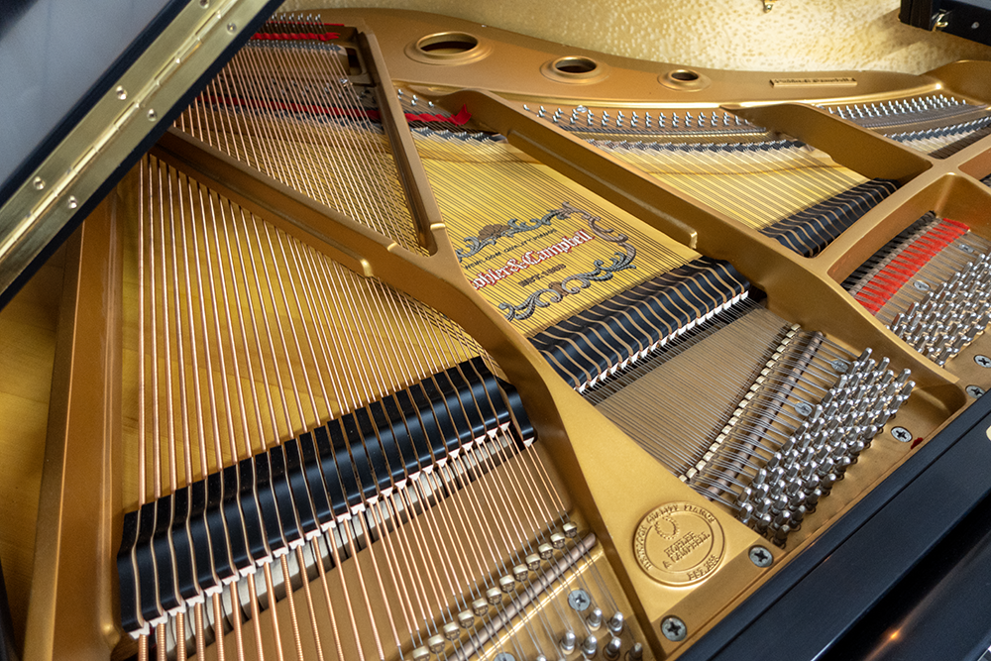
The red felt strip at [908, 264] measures 1.1 in across.
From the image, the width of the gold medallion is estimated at 2.7 in.
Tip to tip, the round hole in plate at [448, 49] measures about 4.9 in.
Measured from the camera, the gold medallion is 27.6 in away.
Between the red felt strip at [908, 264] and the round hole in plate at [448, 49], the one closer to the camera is the red felt strip.
